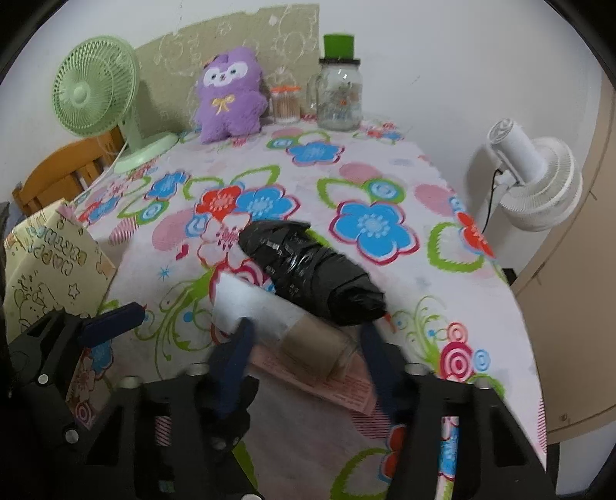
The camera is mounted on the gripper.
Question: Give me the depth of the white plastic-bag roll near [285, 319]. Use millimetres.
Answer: 125 mm

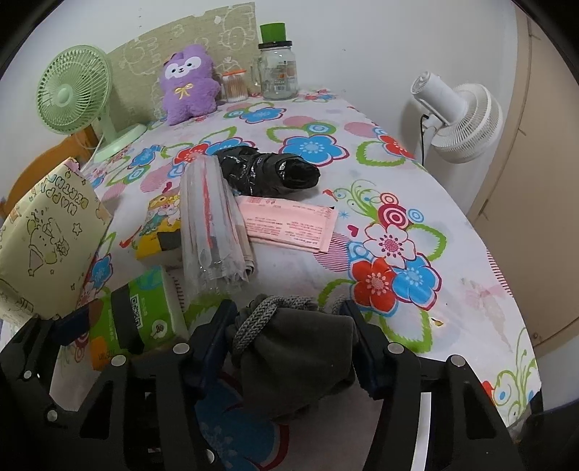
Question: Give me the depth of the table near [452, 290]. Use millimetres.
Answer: 122 mm

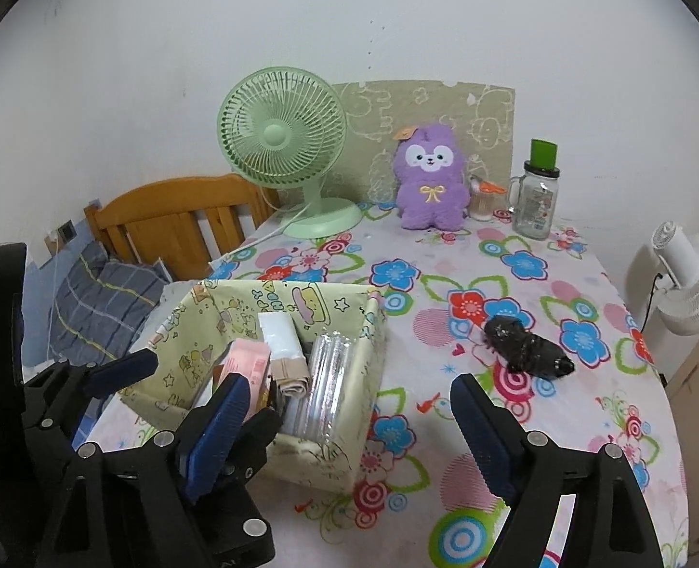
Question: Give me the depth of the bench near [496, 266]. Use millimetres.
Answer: 428 mm

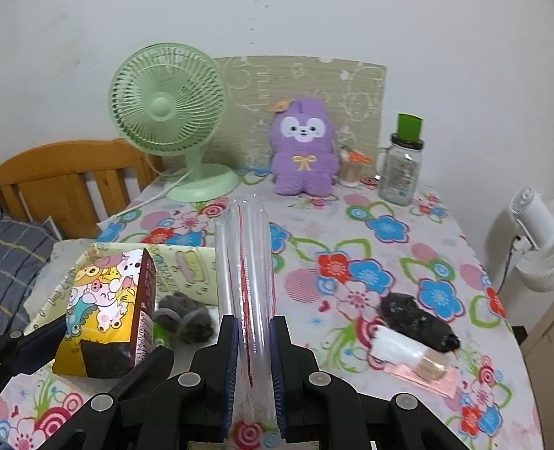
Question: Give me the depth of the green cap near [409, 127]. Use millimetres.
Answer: 487 mm

